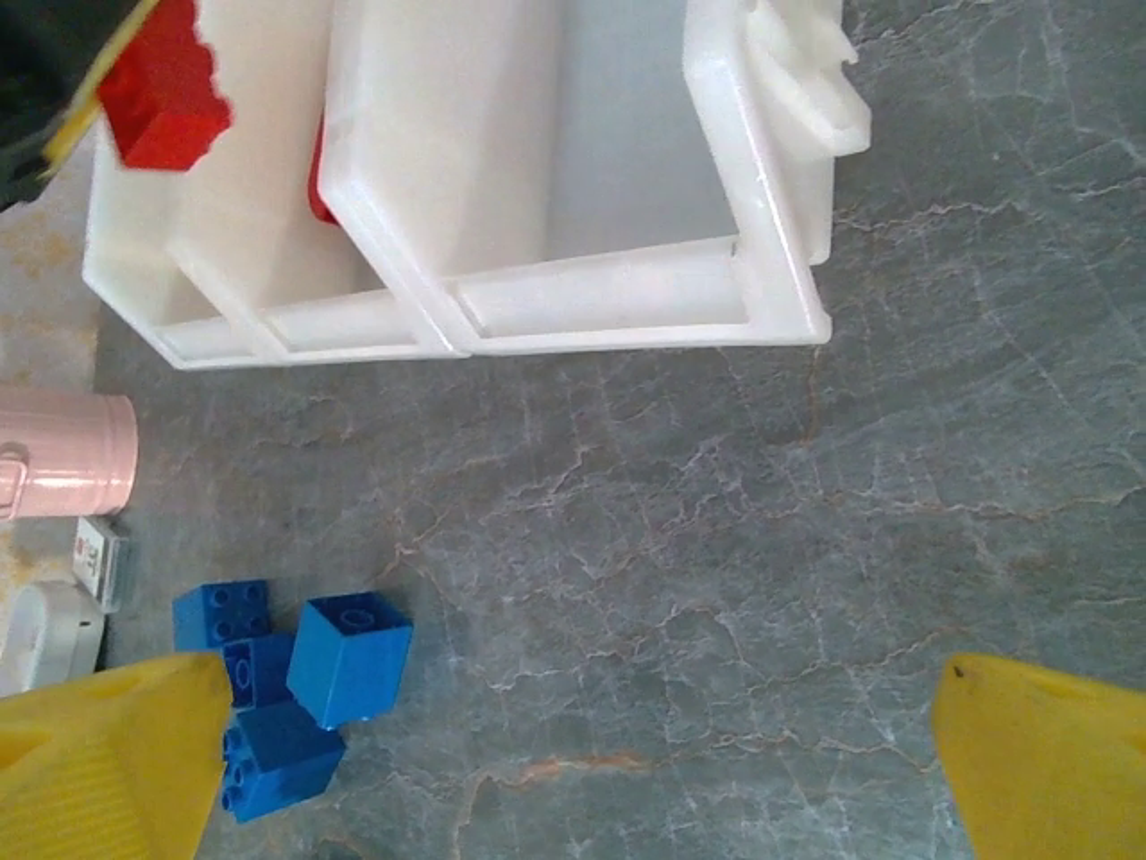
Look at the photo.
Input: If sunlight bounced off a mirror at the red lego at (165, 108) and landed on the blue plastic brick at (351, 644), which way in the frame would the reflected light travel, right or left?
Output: right
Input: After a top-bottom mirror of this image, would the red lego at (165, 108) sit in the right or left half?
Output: left
